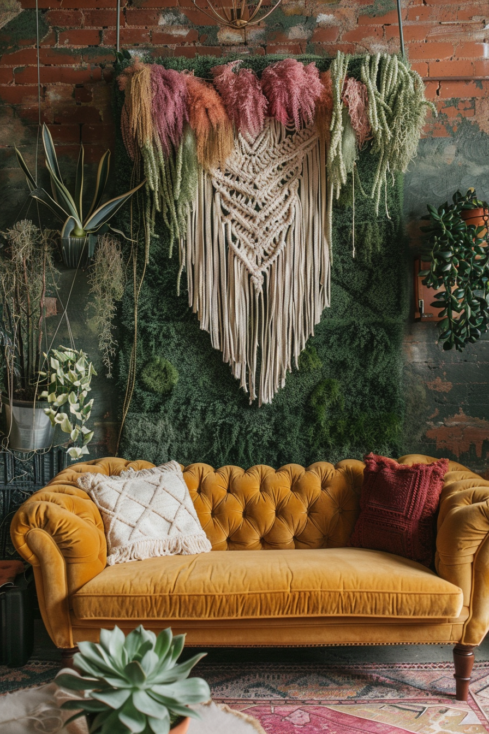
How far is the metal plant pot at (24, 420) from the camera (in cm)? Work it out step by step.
Edges: (28, 401), (28, 451)
Physical size ≈ 23.5 cm
Size in pixels = 451 - 401 = 50 px
Focal length ≈ 560 px
Depth = focal length × physical size / size in pixels = 560 × 23.5 / 50 = 263.2 cm
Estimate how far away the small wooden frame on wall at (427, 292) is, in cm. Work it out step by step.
Edges: (428, 261), (428, 321)
Physical size ≈ 29.7 cm
Size in pixels = 321 - 261 = 60 px
Depth = focal length × physical size / size in pixels = 560 × 29.7 / 60 = 277.2 cm
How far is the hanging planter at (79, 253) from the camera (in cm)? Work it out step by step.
Edges: (60, 241), (97, 241)
Physical size ≈ 17.9 cm
Size in pixels = 97 - 60 = 37 px
Depth = focal length × physical size / size in pixels = 560 × 17.9 / 37 = 270.9 cm
